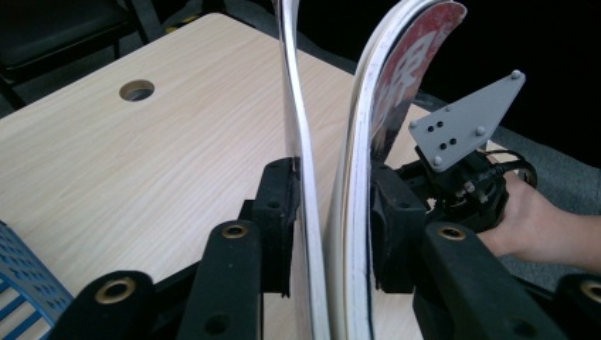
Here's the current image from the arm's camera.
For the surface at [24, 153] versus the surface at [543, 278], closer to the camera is the surface at [24, 153].
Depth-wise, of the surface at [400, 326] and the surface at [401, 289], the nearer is the surface at [401, 289].
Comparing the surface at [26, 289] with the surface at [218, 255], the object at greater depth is the surface at [26, 289].
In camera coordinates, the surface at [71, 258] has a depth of 31 cm.
